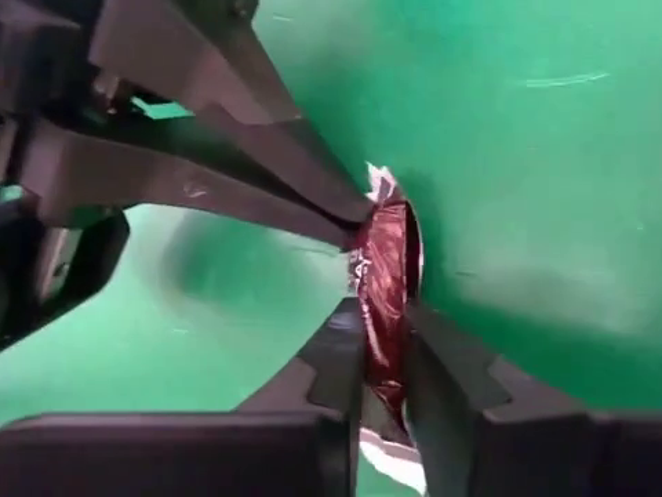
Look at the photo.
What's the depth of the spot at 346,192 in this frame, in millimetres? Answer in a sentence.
The z-distance from the camera to the spot at 346,192 is 129 mm.
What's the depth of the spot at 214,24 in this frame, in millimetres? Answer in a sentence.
The z-distance from the camera to the spot at 214,24 is 112 mm.
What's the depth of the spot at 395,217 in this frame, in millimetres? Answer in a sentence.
The z-distance from the camera to the spot at 395,217 is 123 mm.
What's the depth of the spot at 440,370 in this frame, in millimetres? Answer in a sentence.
The z-distance from the camera to the spot at 440,370 is 74 mm.
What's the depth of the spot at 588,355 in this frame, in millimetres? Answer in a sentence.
The z-distance from the camera to the spot at 588,355 is 98 mm.
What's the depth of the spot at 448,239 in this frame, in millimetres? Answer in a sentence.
The z-distance from the camera to the spot at 448,239 is 120 mm.
